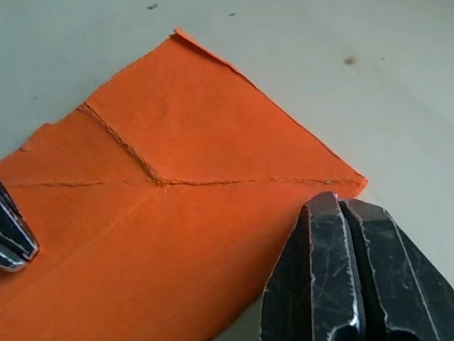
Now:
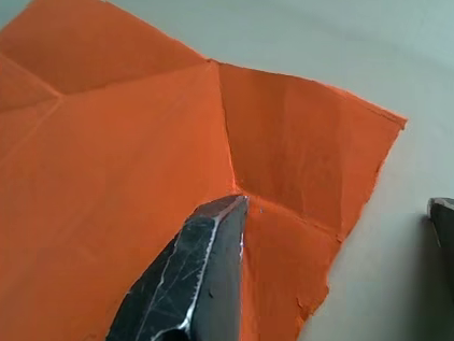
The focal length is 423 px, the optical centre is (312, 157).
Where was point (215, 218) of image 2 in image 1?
on the gripper
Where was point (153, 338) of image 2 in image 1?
on the gripper
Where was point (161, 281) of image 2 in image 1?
on the gripper
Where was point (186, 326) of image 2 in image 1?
on the gripper
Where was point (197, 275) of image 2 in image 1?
on the gripper
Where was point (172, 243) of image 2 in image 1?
on the gripper
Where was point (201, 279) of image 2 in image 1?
on the gripper
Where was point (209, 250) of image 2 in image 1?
on the gripper
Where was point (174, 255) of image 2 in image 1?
on the gripper
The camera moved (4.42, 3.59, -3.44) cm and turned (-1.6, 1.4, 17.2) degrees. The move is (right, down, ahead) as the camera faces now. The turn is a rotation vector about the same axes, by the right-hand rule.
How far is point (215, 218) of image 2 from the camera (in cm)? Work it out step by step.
Same point in image 1: it moves with the camera, so can't triangulate
Estimated depth ≈ 7.9 cm
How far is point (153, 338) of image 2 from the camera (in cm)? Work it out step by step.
Same point in image 1: it moves with the camera, so can't triangulate
Estimated depth ≈ 5.7 cm
